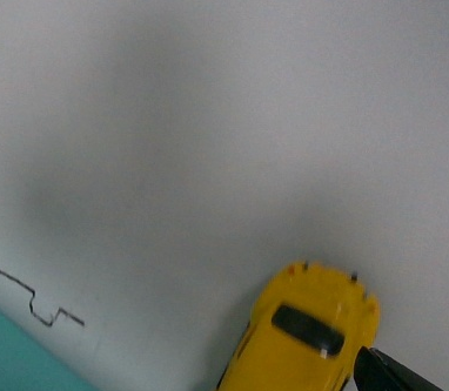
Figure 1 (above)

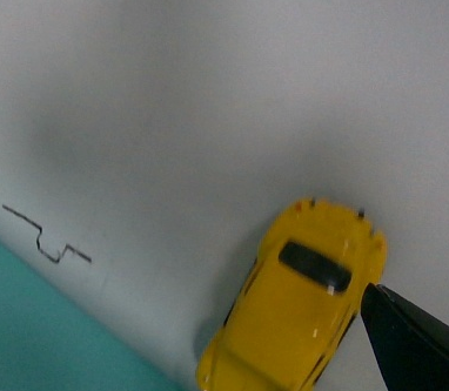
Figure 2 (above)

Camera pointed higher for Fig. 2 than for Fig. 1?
no
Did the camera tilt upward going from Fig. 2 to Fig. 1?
yes
